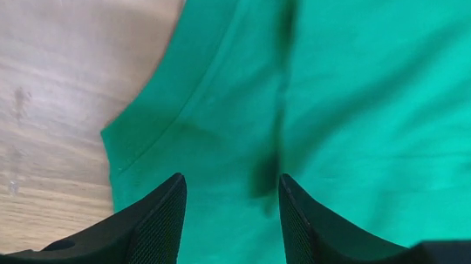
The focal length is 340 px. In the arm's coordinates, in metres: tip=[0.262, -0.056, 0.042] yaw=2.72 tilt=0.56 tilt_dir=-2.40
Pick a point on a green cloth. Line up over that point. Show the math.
Green cloth: at (344, 58)
Where the gripper would land: (218, 156)
Error right in the image ≈ 0.062 m
Error up in the image ≈ 0.048 m
Image right, in the arm's axes = (cos(yaw), sin(yaw)) = (cos(2.72), sin(2.72)) = (-0.912, 0.409)
Image up, in the arm's axes = (-sin(yaw), cos(yaw)) = (-0.409, -0.912)
Move = error right × image right + error up × image up = 0.062 × (-0.912, 0.409) + 0.048 × (-0.409, -0.912) = (-0.076, -0.018) m
New position = tip + move = (0.262, -0.056) + (-0.076, -0.018) = (0.186, -0.074) m
Distance to move = √((-0.076)² + (-0.018)²) = 0.078 m
Lined up before moving (within 0.02 m)? 0.078 ≥ 0.02, so no
